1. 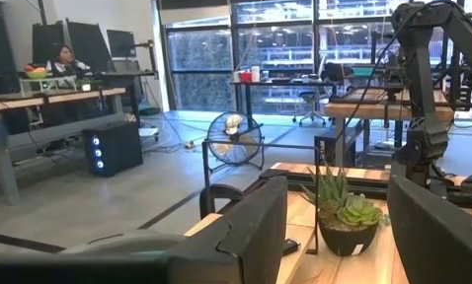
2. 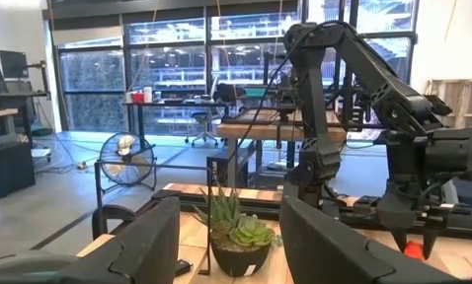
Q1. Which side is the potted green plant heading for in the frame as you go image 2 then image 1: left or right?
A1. right

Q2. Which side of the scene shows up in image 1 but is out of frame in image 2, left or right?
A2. left

